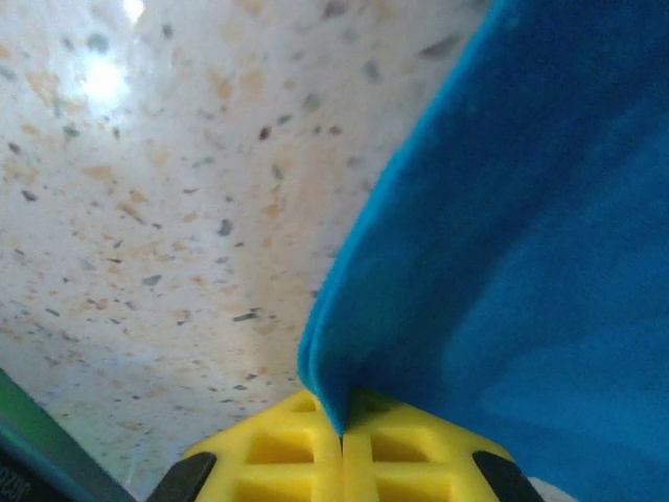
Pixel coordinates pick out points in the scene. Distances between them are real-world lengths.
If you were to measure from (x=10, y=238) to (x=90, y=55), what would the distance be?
3.6cm

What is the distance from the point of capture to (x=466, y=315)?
0.249 ft

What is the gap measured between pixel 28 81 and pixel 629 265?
88 mm

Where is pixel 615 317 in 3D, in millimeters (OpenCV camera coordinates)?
(51, 11, 74)

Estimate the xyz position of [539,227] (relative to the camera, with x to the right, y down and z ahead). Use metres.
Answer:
(0.032, -0.004, 0.063)

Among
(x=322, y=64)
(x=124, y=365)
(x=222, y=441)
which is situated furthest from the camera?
(x=124, y=365)

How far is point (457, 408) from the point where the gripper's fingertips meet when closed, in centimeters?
2.7

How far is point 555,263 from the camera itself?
0.067 m

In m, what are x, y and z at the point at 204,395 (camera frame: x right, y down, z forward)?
(-0.031, 0.034, 0.097)

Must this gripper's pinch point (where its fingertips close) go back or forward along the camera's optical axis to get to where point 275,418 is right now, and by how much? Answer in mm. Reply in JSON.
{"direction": "back", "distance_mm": 19}

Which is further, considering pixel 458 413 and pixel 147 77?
pixel 458 413

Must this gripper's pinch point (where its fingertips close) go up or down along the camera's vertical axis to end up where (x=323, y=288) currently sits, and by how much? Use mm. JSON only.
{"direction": "up", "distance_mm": 29}

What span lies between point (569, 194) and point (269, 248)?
0.045 m

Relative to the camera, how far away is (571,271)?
0.068 metres

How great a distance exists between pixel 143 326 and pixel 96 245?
21mm

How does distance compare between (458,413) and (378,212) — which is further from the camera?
(458,413)

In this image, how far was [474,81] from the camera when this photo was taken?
47 millimetres

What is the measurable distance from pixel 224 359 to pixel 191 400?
0.022m

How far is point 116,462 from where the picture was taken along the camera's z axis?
0.128 metres

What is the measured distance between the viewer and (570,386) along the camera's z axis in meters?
0.088

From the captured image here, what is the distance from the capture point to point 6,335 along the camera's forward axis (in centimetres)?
8.1

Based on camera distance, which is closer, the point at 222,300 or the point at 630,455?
the point at 222,300

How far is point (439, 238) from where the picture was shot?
0.063 m

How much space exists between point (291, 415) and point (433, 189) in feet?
0.157

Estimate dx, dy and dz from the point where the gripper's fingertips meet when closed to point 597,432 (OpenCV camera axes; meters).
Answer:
(0.063, 0.009, 0.006)

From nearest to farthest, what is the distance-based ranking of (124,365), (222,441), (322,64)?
(322,64)
(222,441)
(124,365)

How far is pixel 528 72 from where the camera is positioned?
47 millimetres
